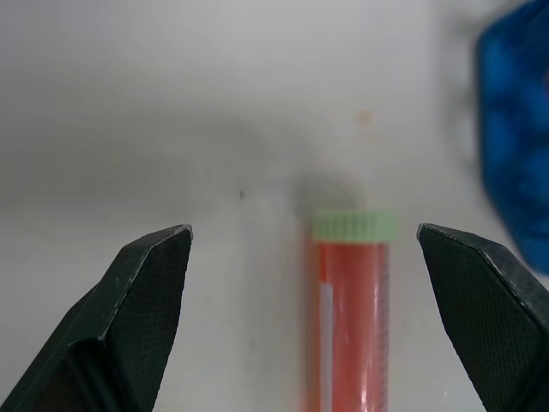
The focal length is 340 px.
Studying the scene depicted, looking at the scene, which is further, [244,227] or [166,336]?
[244,227]

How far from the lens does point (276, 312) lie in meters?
0.14

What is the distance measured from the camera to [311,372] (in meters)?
0.15

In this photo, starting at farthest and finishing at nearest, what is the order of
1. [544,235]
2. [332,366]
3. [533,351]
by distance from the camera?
[544,235], [332,366], [533,351]

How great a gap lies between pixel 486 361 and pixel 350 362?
0.08 metres

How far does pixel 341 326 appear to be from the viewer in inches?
5.53

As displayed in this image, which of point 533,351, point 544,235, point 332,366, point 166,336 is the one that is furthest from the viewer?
point 544,235

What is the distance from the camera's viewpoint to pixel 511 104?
16.9 centimetres

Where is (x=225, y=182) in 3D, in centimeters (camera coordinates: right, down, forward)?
(-2.0, -1.1, 13.9)

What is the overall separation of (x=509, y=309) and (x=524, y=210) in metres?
0.14

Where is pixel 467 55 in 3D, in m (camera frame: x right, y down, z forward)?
(0.102, -0.081, 0.175)

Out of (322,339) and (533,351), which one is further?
(322,339)

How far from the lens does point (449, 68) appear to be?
0.17 meters

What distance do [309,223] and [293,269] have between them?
0.83 inches

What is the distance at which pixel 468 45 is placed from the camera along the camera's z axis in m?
0.17

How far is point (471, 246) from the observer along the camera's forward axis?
0.244 feet

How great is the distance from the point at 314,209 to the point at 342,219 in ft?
0.04

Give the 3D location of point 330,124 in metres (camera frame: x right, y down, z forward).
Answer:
(0.025, -0.038, 0.151)

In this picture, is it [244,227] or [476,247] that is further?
[244,227]

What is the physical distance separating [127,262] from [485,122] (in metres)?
0.18

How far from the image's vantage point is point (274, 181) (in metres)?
0.14

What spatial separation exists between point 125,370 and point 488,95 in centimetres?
19.8

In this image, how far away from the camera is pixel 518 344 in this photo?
6.0 centimetres
